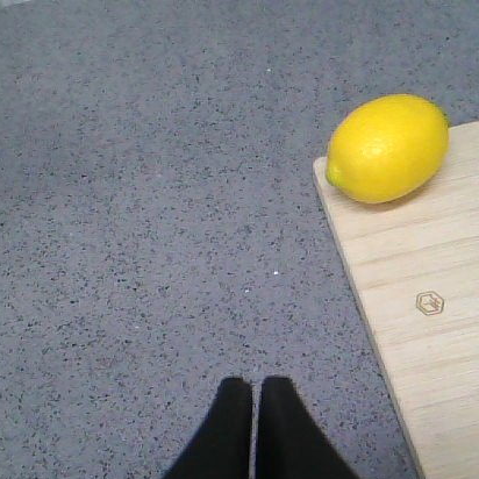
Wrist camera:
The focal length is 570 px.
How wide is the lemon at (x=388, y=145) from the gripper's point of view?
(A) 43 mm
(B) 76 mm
B

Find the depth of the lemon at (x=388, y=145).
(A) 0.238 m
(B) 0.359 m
B

